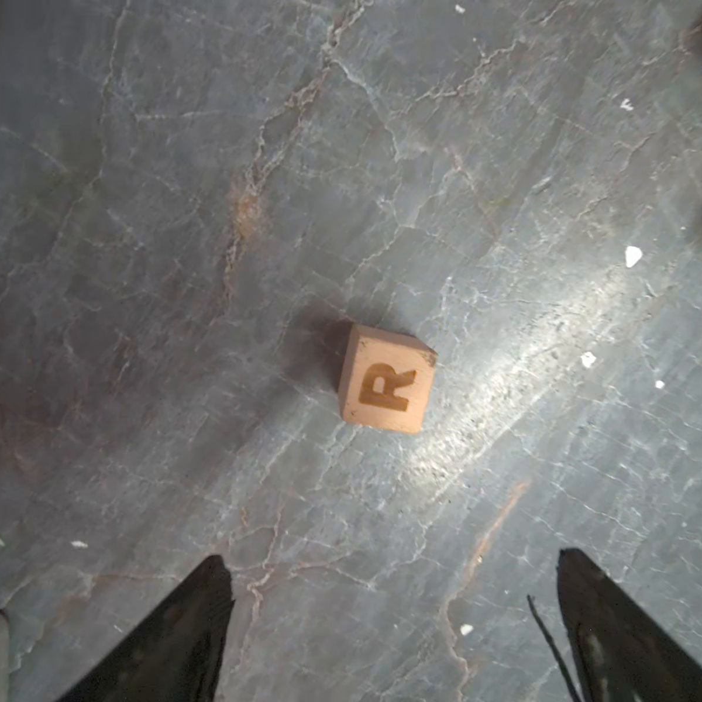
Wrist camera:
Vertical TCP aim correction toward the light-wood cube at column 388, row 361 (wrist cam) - up
